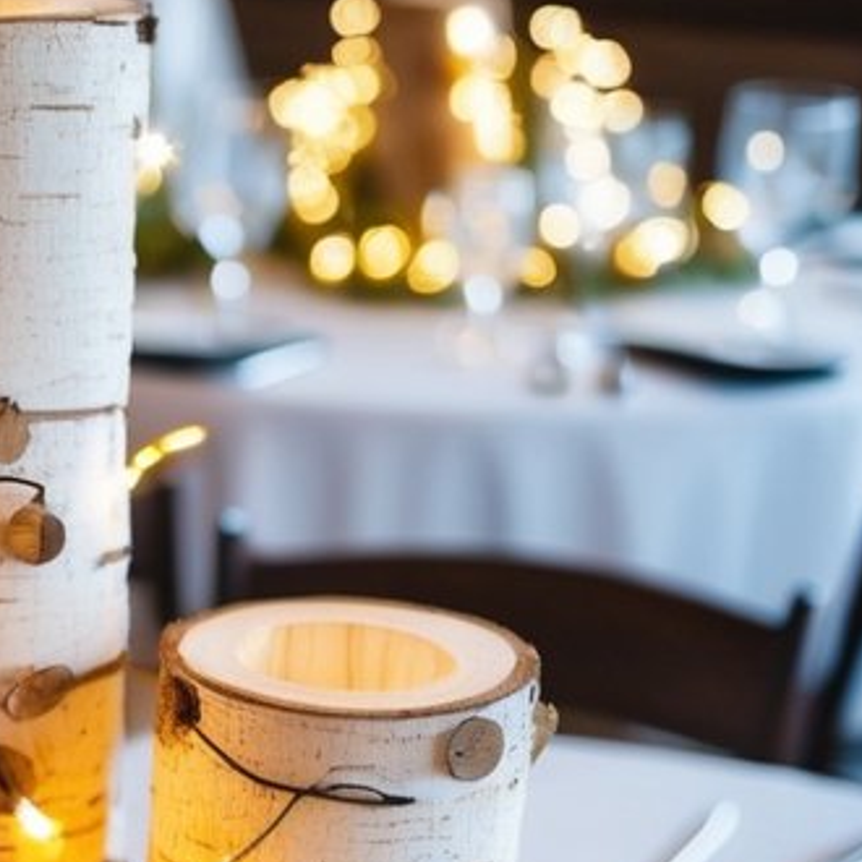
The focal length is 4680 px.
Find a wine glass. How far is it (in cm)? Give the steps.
Pixel: (787, 171)
Opposite edges: (766, 317), (798, 84)
Apparent size = √((798 − 766)² + (317 − 84)²) = 235 px
Physical size ≈ 14.4 cm
Depth = focal length × physical size / apparent size = 4680 × 14.4 / 235 = 286.8 cm
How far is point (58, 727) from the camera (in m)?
1.37
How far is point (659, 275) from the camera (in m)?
3.01
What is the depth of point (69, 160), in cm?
133.2
